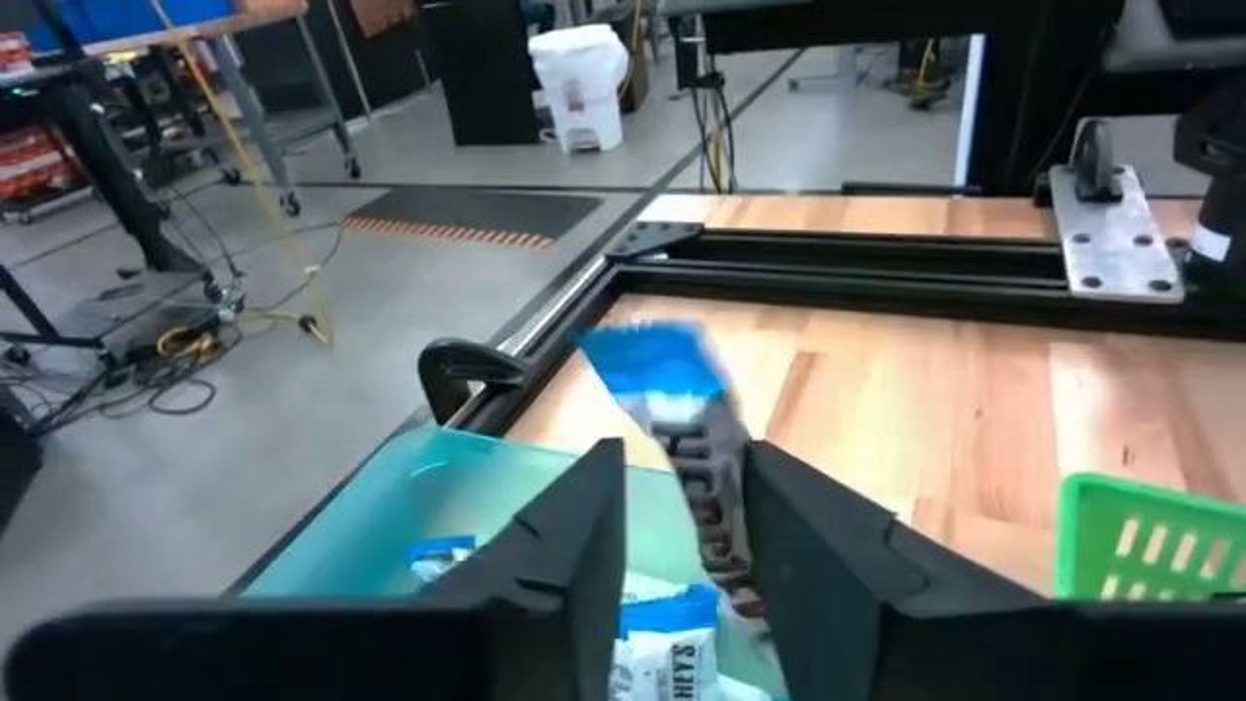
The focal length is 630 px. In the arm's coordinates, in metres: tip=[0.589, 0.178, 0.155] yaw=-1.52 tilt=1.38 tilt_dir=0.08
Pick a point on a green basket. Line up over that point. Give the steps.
Green basket: at (1153, 542)
Where the gripper would land: (686, 465)
Gap right in the image: about 0.142 m
Gap up in the image: about 0.057 m (measured parallel to the ground, though from here the point appears below the landing spot)
Image right, in the arm's axes = (cos(yaw), sin(yaw)) = (cos(-1.52), sin(-1.52)) = (0.051, -0.999)
Image up, in the arm's axes = (-sin(yaw), cos(yaw)) = (0.999, 0.051)
Move = gap right * image right + gap up * image up = 0.142 * (0.051, -0.999) + 0.057 * (0.999, 0.051) = (0.064, -0.139) m
Target = tip + move = (0.589, 0.178) + (0.064, -0.139) = (0.653, 0.039) m
Length of the move = sqrt(0.064^2 + (-0.139)^2) = 0.153 m
Lined up to begin with (within 0.02 m)? 0.153 >= 0.02, so no
